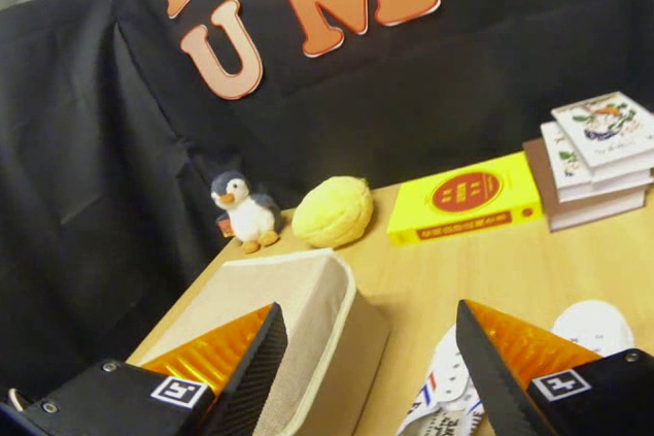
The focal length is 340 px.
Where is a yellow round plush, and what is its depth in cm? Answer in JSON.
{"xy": [336, 209], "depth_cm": 60.7}
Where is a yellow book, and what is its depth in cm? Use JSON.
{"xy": [482, 196], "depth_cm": 52.7}
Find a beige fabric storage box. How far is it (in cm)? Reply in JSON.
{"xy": [303, 281], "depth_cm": 31.7}
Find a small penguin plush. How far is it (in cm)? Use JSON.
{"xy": [253, 209], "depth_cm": 77.7}
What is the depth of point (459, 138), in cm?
79.8
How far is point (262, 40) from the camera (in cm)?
81.6
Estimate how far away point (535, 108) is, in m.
0.70
